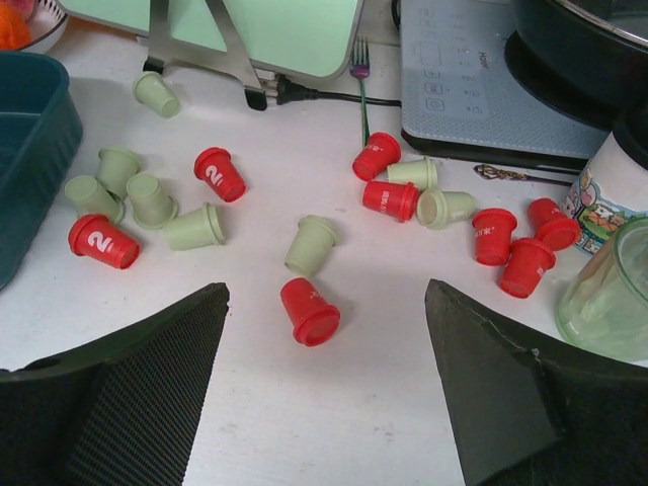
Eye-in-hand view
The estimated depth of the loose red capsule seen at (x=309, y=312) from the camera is 27.1cm.
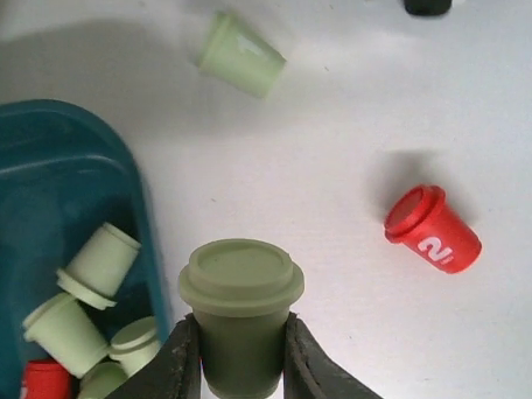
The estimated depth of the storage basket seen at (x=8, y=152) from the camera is 25.8cm.
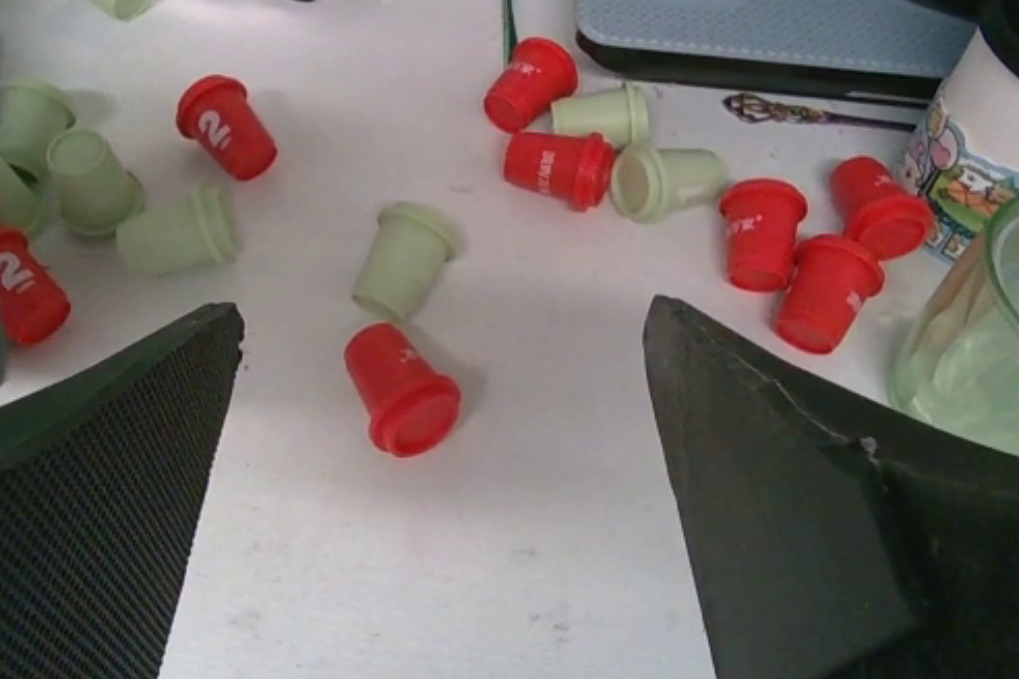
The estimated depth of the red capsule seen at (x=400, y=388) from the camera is 28.7cm.
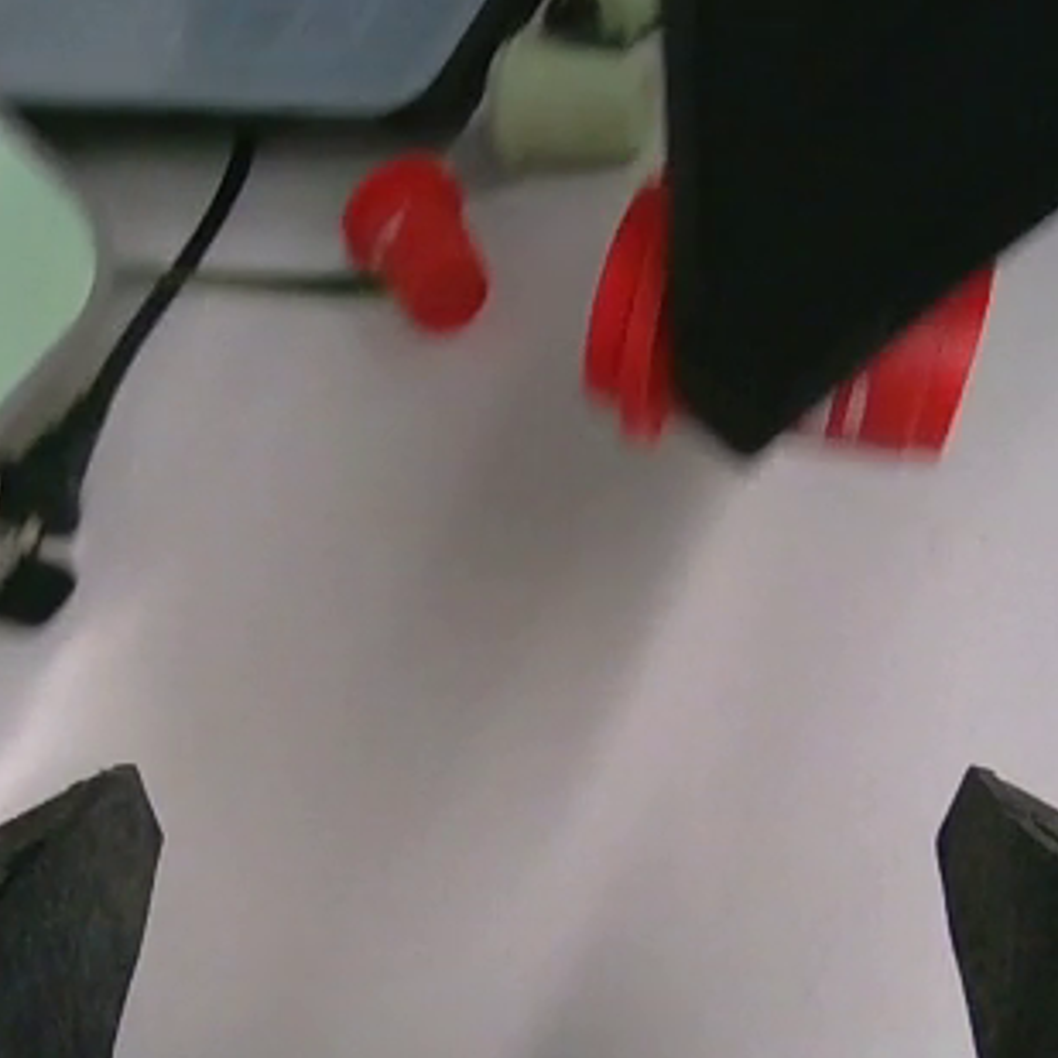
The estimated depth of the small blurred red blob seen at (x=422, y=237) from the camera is 36.5cm.
